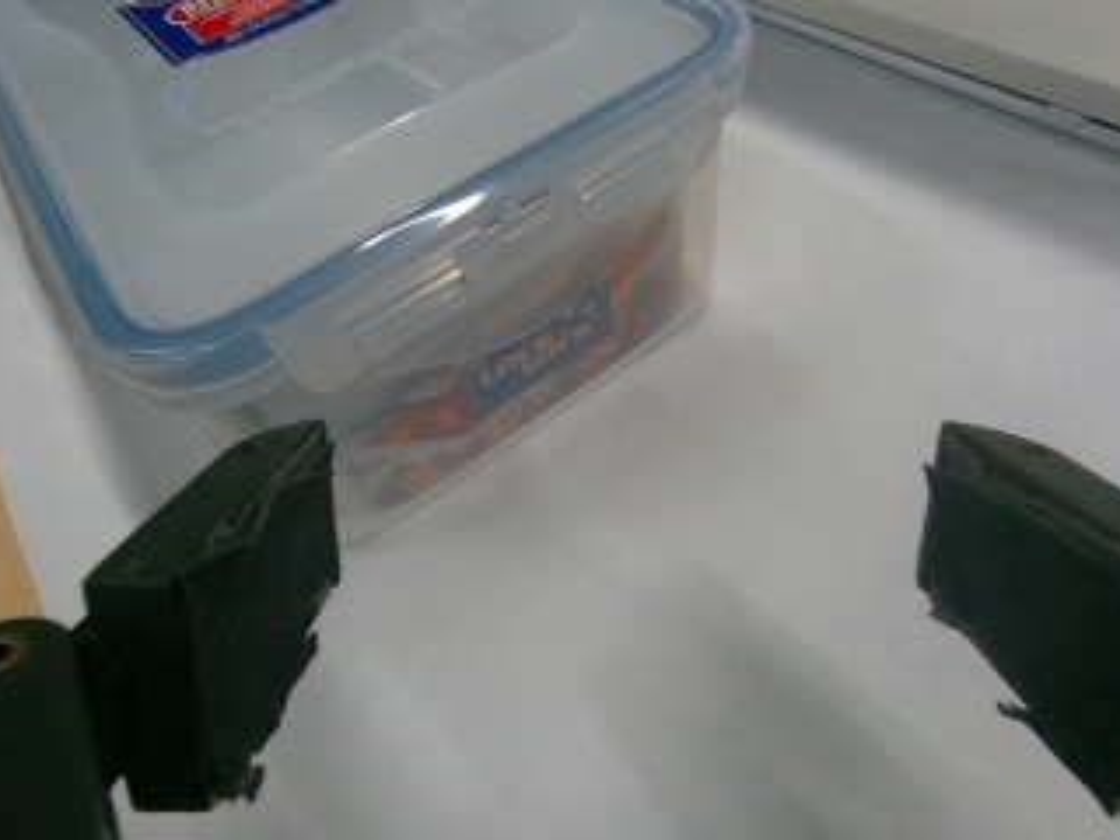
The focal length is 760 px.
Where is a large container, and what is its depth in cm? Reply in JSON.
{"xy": [351, 211], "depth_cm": 11.7}
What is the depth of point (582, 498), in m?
0.162
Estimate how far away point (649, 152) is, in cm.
13.0
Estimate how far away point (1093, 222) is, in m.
0.187
